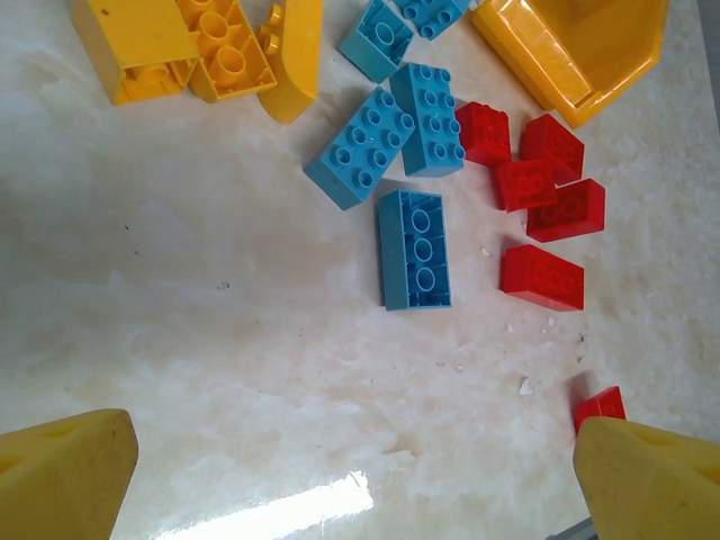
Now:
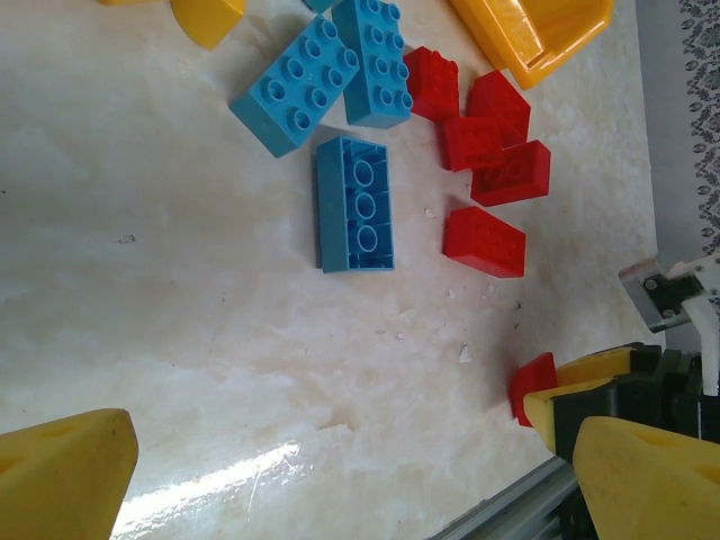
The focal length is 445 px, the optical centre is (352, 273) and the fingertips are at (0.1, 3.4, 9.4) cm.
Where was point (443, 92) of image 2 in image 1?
[494, 141]
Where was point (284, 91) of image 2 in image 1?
[349, 156]
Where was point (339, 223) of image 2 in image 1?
[400, 266]
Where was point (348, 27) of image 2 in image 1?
[404, 92]
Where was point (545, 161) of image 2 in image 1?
[599, 198]
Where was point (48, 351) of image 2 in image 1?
[165, 378]
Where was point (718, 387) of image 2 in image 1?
out of view
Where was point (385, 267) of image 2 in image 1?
[443, 304]
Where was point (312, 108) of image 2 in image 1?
[373, 167]
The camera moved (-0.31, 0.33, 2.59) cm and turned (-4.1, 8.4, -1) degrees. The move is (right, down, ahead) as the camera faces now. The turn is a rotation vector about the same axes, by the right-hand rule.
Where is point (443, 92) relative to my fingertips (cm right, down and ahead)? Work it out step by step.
Match in image 1: (494, 141)
Lens distortion: small
Without the rotation = (494, 141) rotated by (4.1, -8.4, 1) degrees = (430, 113)
Shift in y = 113 − 92 = 21 px
Pixels from centre = 113 − 273 = -160 px
Depth = (focal length × move down − pixels from centre × move ahead) ÷ shift = (445 × 0.33 − (-160) × 2.59) ÷ 21 = (146.85 − (-414.4)) ÷ 21 = 561.25 ÷ 21 = 26.7 cm
Right of the camera = (x − centre x) × depth ÷ focal length = (443 − 352) × 26.7 ÷ 445 = 5.5 cm
Down from the camera = (y − centre y) × depth ÷ focal length = (92 − 273) × 26.7 ÷ 445 = -10.9 cm
Offset = (right, down, depth) − fingertips = (5.5, -10.9, 26.7) − (0.1, 3.4, 9.4) = (5.4, -14.3, 17.3) cm
Between the fingers? no
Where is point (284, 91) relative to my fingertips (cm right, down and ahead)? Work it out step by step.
Match in image 1: (349, 156)
Lens distortion: small
Without the rotation = (349, 156) rotated by (4.1, -8.4, 1) degrees = (285, 119)
Shift in y = 119 − 91 = 28 px
Pixels from centre = 119 − 273 = -154 px
Depth = (focal length × move down − pixels from centre × move ahead) ÷ shift = (445 × 0.33 − (-154) × 2.59) ÷ 28 = (146.85 − (-398.86)) ÷ 28 = 545.71 ÷ 28 = 19.5 cm
Right of the camera = (x − centre x) × depth ÷ focal length = (284 − 352) × 19.5 ÷ 445 = -3.0 cm
Down from the camera = (y − centre y) × depth ÷ focal length = (91 − 273) × 19.5 ÷ 445 = -8.0 cm
Offset = (right, down, depth) − fingertips = (-3.0, -8.0, 19.5) − (0.1, 3.4, 9.4) = (-3.1, -11.4, 10.1) cm
Between the fingers? no
